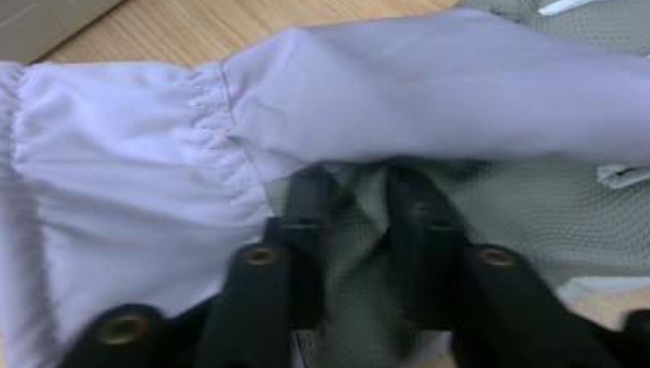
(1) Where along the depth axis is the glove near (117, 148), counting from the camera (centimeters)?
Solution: Its depth is about 10.4 cm.
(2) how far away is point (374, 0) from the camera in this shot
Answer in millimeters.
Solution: I'd estimate 147 mm.
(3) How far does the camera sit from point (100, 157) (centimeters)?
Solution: Its depth is about 10.2 cm.
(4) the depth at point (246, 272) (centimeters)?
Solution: About 6.8 cm from the camera.
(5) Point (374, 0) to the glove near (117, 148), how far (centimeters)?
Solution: I get 10.9 cm.
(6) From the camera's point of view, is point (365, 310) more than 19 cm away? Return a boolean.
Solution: False
